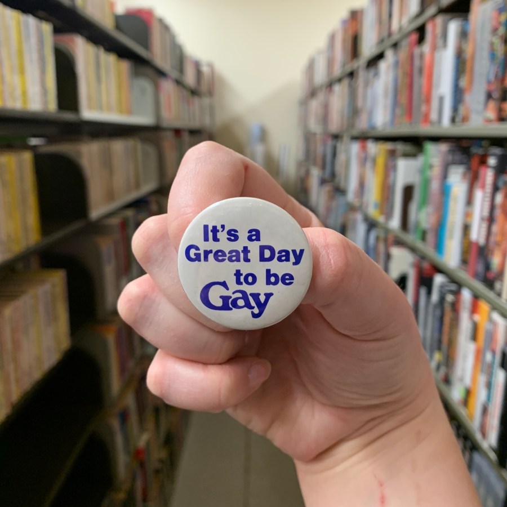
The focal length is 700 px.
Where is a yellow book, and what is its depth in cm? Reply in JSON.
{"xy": [479, 347], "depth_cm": 142.6}
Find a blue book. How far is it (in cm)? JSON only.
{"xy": [444, 219], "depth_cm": 158.5}
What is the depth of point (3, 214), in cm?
141.7
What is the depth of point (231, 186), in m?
0.877
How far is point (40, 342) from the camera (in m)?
1.573
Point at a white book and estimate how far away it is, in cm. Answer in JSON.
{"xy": [462, 343], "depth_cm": 150.1}
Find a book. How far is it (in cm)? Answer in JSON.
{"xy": [488, 206], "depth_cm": 138.6}
